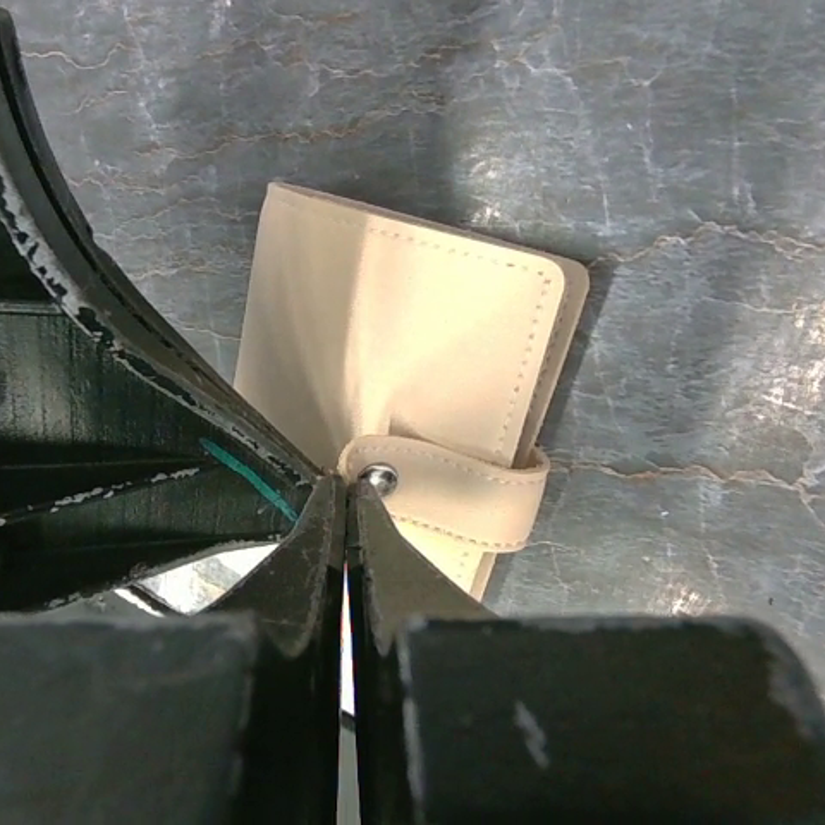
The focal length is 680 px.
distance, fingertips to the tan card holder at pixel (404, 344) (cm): 4
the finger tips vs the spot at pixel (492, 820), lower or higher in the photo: higher
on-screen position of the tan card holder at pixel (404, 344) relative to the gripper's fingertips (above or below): above
